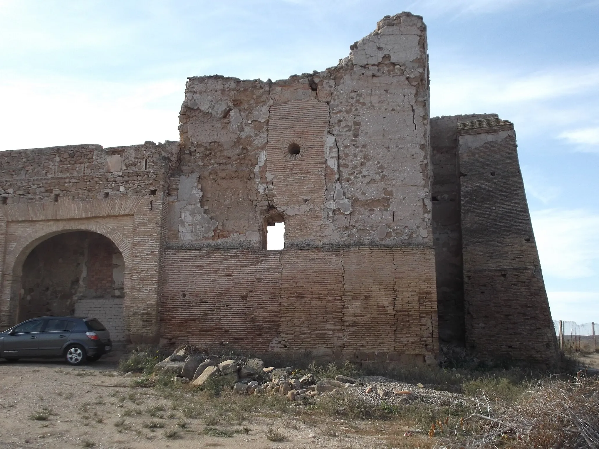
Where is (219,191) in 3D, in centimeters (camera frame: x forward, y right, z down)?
(1289, -185, -78)

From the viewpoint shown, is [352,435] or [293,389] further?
[293,389]

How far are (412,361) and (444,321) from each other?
328 cm

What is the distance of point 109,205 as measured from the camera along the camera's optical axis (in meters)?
13.0

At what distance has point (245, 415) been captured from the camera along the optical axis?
745 cm

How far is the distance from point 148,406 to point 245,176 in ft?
20.5

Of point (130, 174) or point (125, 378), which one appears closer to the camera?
point (125, 378)

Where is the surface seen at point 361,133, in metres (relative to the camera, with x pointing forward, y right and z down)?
(12.31, 1.37, -2.02)

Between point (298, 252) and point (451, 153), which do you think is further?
point (451, 153)

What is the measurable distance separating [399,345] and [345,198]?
329 centimetres

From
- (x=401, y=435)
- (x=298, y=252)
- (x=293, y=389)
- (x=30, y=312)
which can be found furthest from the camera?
(x=30, y=312)

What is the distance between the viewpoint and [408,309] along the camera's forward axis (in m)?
11.3

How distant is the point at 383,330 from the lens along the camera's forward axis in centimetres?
1133

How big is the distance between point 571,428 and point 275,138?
8900 mm

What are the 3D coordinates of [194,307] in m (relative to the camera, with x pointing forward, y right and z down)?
(12.23, -2.31, 1.82)

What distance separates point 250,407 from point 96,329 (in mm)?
5353

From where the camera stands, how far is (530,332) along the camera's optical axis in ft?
41.9

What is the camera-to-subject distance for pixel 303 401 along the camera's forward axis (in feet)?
27.0

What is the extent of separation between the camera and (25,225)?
13.6 meters

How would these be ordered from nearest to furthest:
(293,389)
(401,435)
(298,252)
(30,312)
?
(401,435), (293,389), (298,252), (30,312)

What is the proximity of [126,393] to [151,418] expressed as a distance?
1.71m

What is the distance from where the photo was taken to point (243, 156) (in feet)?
42.2

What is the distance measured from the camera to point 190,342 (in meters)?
12.1
